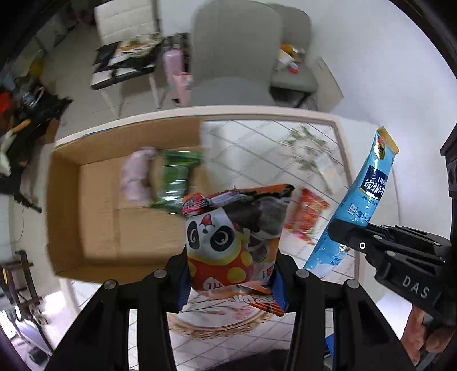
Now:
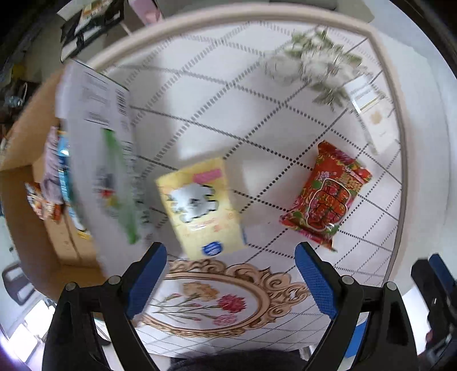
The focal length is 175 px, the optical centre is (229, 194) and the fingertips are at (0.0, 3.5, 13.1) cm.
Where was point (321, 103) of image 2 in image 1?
[302, 170]
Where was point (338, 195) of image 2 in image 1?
[312, 213]
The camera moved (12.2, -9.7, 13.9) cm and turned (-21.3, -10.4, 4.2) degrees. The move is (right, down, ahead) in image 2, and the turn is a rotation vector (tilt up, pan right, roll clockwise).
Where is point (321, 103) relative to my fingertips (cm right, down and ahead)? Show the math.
In image 1: (302, 170)
Lens distortion: too large to triangulate
Depth by eye ≈ 16.9 cm
Right of the camera ≈ 11.0 cm
Down from the camera ≈ -10.9 cm
Offset = (right, down, depth) − fingertips = (11.0, -10.9, 16.9) − (0.0, 3.5, 13.1) = (11.0, -14.4, 3.8) cm
Is that point where the fingertips would close? no
